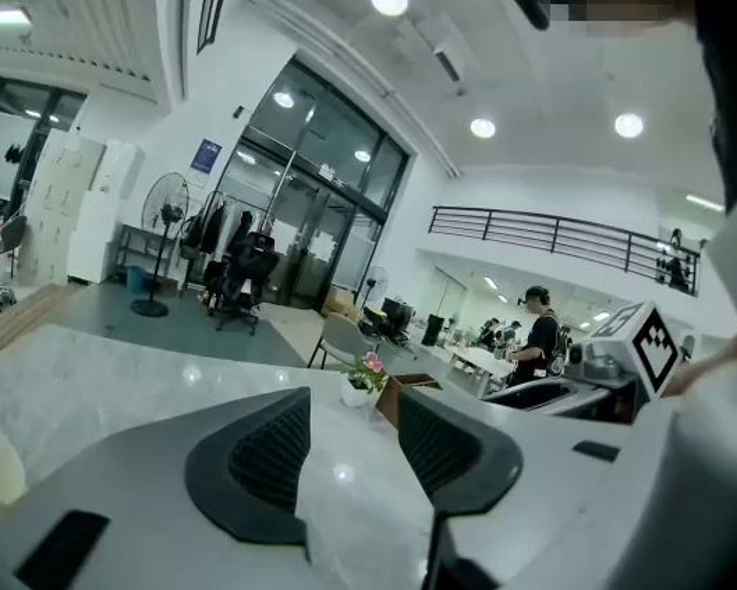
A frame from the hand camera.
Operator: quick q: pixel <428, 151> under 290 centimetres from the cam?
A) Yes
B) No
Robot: B
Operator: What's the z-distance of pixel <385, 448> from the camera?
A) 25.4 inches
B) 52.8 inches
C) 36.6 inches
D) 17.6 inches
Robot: D
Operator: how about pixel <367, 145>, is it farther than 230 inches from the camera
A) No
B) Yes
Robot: A
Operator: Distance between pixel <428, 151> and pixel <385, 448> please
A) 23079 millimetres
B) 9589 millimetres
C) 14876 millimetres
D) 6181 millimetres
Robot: D
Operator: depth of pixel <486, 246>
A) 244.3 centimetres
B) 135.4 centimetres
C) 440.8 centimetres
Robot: C
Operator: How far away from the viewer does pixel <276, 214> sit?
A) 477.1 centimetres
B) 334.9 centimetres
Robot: B
